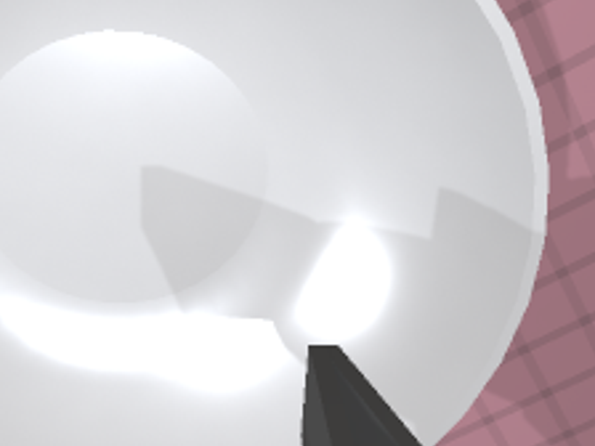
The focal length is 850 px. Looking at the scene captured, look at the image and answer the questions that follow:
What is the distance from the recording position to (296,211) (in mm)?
238

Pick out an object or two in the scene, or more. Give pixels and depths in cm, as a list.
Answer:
- bowl (99, 165): 22.3 cm

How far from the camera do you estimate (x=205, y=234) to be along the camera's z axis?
238mm

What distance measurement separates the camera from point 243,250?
0.794ft

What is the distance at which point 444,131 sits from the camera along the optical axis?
20.7 centimetres

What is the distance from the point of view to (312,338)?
0.245m

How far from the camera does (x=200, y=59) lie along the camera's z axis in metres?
0.214

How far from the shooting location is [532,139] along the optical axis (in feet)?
0.614

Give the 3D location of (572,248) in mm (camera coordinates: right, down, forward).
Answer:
(79, 7, 263)

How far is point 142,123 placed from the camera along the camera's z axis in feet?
0.720
